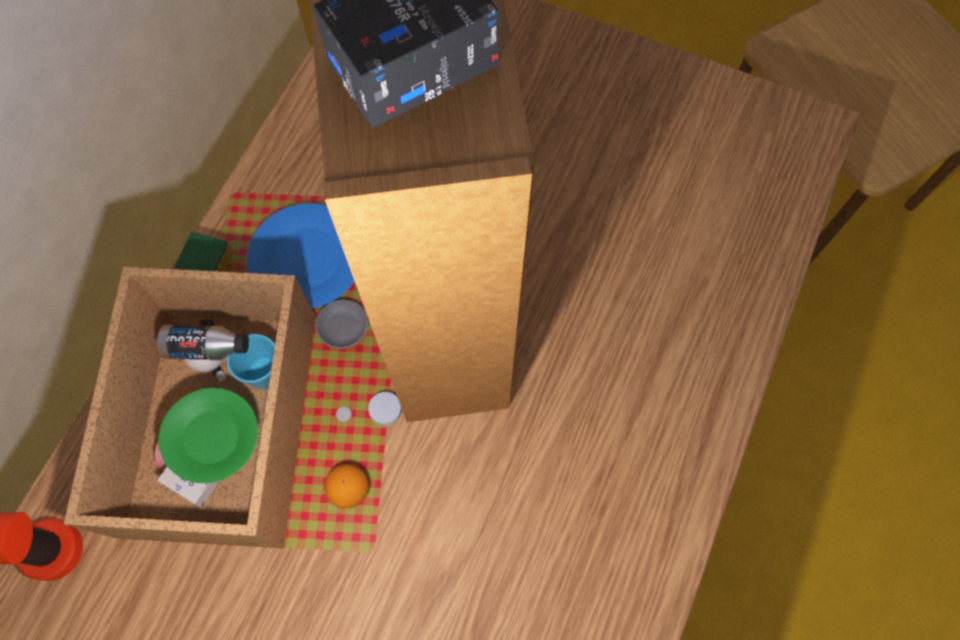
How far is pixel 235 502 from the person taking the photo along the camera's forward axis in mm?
1297

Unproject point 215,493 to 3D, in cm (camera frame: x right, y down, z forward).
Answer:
(-41.2, 27.0, 130.2)

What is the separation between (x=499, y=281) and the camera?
2.834ft

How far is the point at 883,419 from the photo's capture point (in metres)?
1.960

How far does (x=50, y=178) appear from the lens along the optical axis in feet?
4.824

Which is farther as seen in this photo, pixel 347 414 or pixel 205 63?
pixel 205 63

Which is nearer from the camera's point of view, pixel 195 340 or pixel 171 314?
pixel 195 340

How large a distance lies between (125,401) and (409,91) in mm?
818

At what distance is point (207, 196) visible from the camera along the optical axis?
1991mm

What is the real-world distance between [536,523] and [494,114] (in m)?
0.770

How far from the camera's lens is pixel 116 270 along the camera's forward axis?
5.785 feet

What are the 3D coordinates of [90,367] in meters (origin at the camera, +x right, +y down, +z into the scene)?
(-0.846, 0.103, 1.814)

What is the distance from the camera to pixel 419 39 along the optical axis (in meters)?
0.636

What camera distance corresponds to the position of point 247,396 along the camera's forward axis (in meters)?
1.358

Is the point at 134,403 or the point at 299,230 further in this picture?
the point at 299,230

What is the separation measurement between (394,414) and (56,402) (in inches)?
33.80

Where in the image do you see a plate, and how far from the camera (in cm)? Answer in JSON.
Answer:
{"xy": [208, 435], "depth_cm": 124.2}

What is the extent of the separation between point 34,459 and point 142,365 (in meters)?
0.637
